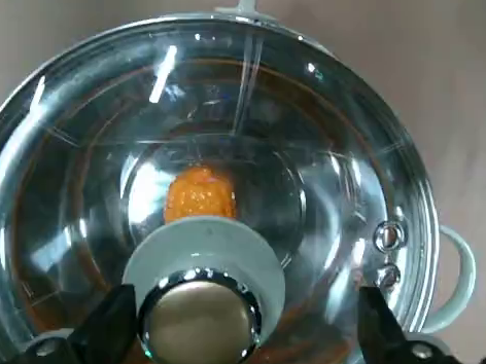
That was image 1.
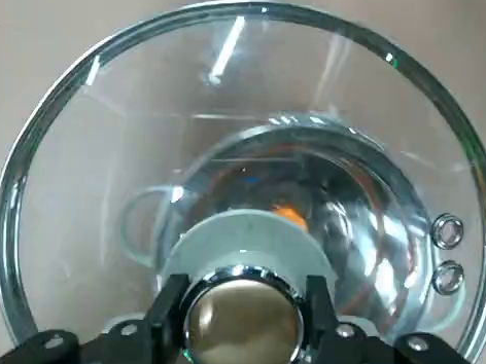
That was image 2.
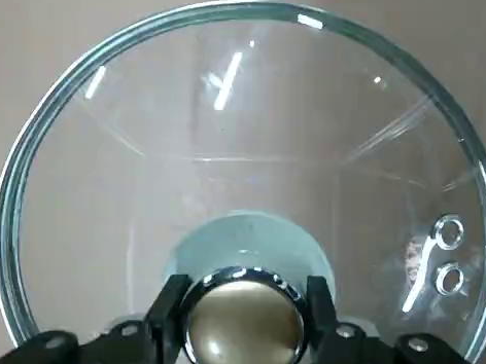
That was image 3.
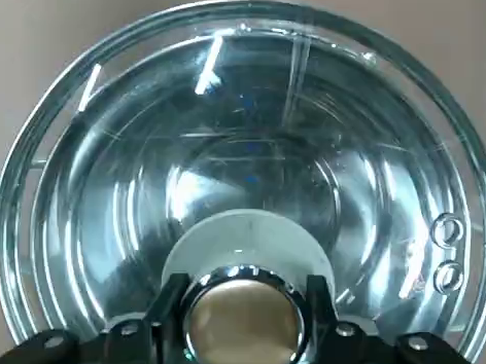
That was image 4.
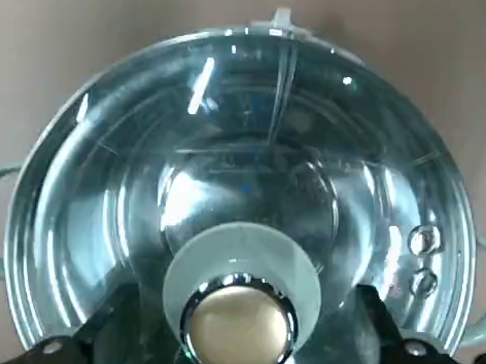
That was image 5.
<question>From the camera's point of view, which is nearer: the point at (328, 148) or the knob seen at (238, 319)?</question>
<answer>The knob seen at (238, 319)</answer>
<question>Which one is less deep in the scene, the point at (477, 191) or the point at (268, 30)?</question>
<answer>The point at (268, 30)</answer>
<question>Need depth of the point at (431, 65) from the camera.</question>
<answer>31.2 centimeters</answer>
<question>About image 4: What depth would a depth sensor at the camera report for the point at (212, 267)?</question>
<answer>13.2 centimeters</answer>
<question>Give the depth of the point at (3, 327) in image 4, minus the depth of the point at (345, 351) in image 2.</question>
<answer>28.6 centimeters</answer>
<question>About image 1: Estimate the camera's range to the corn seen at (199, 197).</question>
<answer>22.9 centimeters</answer>
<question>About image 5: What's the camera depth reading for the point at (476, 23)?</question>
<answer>30.4 centimeters</answer>
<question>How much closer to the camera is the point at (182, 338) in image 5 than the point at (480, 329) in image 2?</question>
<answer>5.7 centimeters</answer>
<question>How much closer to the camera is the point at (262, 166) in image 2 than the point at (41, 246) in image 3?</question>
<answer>12.3 centimeters</answer>
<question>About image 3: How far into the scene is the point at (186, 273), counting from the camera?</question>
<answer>15.0 centimeters</answer>
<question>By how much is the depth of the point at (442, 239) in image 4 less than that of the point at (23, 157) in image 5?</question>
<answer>14.9 centimeters</answer>
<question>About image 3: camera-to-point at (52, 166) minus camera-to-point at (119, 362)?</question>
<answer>24.6 centimeters</answer>
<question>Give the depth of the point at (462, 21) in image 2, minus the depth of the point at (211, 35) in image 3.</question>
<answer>12.4 centimeters</answer>
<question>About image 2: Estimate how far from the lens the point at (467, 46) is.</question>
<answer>43.4 centimeters</answer>
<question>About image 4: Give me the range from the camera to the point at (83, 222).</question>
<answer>21.9 centimeters</answer>
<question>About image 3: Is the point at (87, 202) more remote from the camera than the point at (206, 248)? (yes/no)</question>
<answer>Yes</answer>
